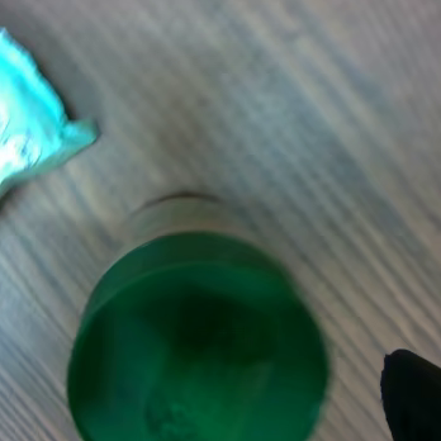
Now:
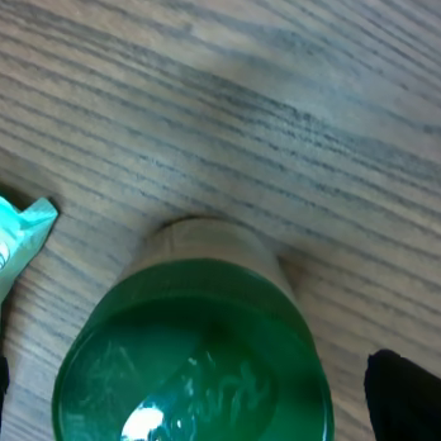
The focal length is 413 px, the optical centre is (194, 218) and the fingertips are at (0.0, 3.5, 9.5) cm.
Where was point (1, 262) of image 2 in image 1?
[26, 164]
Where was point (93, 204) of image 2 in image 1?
[131, 147]
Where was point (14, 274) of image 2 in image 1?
[25, 179]
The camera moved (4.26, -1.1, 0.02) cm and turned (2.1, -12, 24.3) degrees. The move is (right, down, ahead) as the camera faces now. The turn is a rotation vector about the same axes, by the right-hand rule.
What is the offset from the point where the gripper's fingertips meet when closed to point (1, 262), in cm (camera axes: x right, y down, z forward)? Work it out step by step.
Match in image 1: (26, 164)
Lens distortion: small
With the camera's turn undone = (26, 164) rotated by (-2.1, 12, -24.3) degrees = (114, 234)
Disparity in x = 114 − 1 = 113 px
Pixels from centre = 114 − 194 = -80 px
Depth = (focal length × move right − pixels from centre × move ahead) / disparity = (413 × 4.26 − (-80) × 0.02) / 113 = (1759.38 − (-1.6)) / 113 = 1760.98 / 113 = 15.6 cm
Right of the camera = (x − centre x) × depth / focal length = (1 − 194) × 15.6 / 413 = -7.3 cm
Down from the camera = (y − centre y) × depth / focal length = (262 − 218) × 15.6 / 413 = 1.7 cm
Offset = (right, down, depth) − fingertips = (-7.3, 1.7, 15.6) − (0.0, 3.5, 9.5) = (-7.3, -1.8, 6.1) cm
Between the fingers? no
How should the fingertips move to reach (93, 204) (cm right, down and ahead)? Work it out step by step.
Match in image 1: (131, 147)
Lens distortion: small
With the camera's turn undone = (131, 147) rotated by (-2.1, 12, -24.3) degrees = (196, 177)
Disparity in x = 196 − 93 = 103 px
Pixels from centre = 196 − 194 = 2 px
Depth = (focal length × move right − pixels from centre × move ahead) / disparity = (413 × 4.26 − 2 × 0.02) / 103 = (1759.38 − 0.04) / 103 = 1759.34 / 103 = 17.1 cm
Right of the camera = (x − centre x) × depth / focal length = (93 − 194) × 17.1 / 413 = -4.2 cm
Down from the camera = (y − centre y) × depth / focal length = (204 − 218) × 17.1 / 413 = -0.6 cm
Offset = (right, down, depth) − fingertips = (-4.2, -0.6, 17.1) − (0.0, 3.5, 9.5) = (-4.2, -4.1, 7.6) cm
Between the fingers? no
